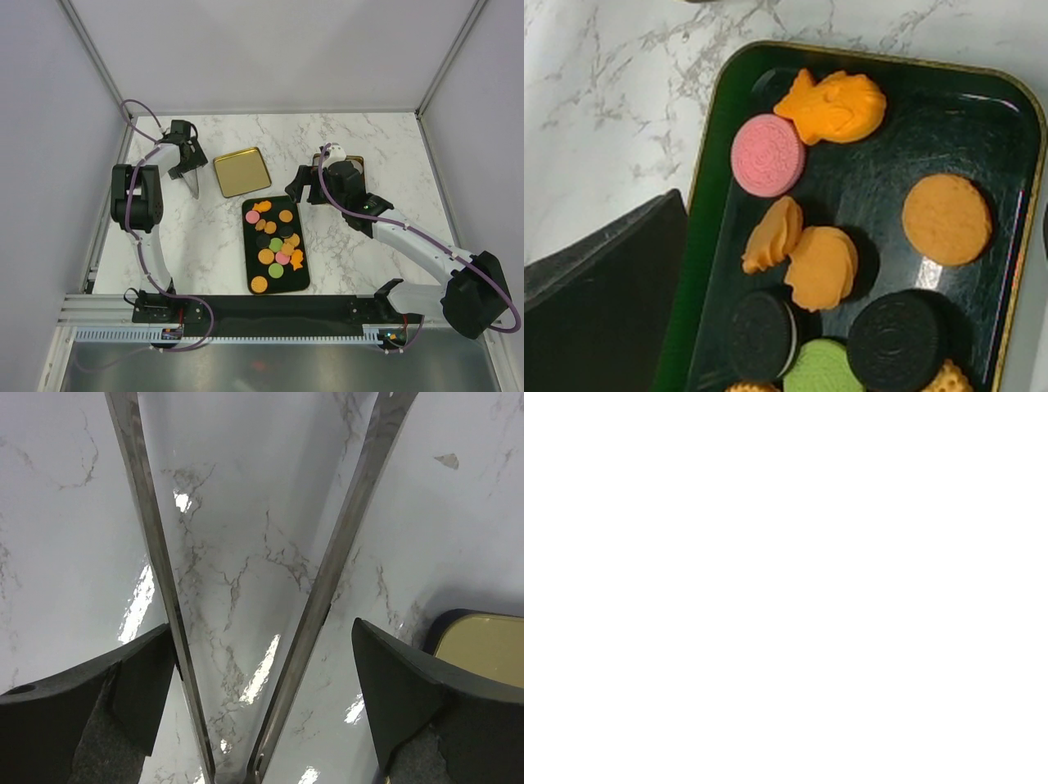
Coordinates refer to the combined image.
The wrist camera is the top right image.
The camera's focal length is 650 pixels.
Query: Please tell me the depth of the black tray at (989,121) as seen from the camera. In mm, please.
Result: About 293 mm from the camera.
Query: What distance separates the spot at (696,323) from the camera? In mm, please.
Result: 379 mm or so.
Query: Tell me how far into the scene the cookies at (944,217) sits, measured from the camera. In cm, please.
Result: It's about 29.5 cm away.
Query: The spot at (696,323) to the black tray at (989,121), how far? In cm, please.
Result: My estimate is 19.8 cm.
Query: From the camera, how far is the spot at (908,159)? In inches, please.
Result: I'd say 12.4 in.
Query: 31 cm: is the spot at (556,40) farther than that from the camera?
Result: Yes
